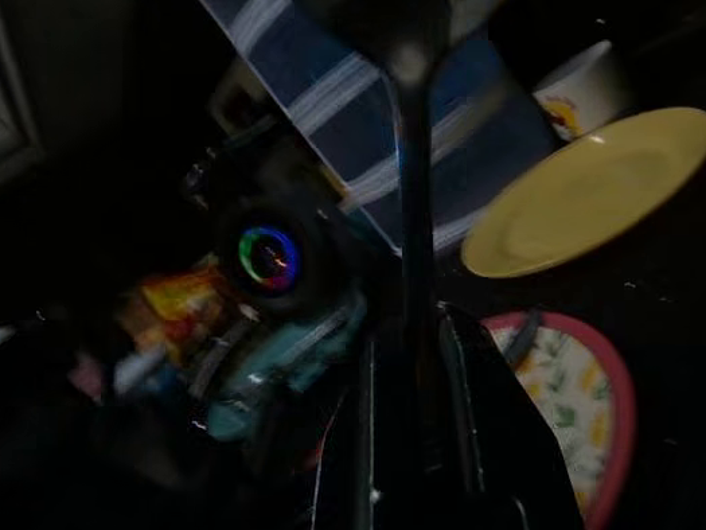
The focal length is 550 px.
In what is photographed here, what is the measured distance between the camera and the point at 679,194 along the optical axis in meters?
0.384

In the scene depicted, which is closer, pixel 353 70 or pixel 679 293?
pixel 679 293

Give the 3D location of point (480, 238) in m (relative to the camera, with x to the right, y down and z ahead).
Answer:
(0.123, -0.026, 0.522)

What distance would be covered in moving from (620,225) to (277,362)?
0.401 metres

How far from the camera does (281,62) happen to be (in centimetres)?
55.7

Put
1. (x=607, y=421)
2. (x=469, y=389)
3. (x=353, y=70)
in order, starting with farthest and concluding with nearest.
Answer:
(x=353, y=70)
(x=607, y=421)
(x=469, y=389)

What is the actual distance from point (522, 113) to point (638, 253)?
0.245m

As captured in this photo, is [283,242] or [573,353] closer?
[573,353]

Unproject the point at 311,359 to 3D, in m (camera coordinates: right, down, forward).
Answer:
(-0.047, 0.106, 0.619)

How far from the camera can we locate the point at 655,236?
1.209 ft

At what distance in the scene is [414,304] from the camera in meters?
0.099

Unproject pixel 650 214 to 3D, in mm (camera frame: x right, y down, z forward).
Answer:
(216, -37, 385)

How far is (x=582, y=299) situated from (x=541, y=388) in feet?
0.268

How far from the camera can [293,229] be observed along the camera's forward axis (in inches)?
25.06

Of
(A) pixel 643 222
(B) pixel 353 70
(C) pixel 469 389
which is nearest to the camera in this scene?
(C) pixel 469 389

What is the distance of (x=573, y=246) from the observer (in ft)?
1.352

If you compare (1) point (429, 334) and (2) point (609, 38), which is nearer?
(1) point (429, 334)

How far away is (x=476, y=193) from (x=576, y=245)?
17.3 centimetres

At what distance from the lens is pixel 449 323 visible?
0.294 ft

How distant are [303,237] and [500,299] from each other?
27.1 centimetres

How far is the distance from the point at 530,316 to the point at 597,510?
0.168 meters

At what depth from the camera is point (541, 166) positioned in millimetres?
542

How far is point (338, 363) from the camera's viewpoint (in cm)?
60.3
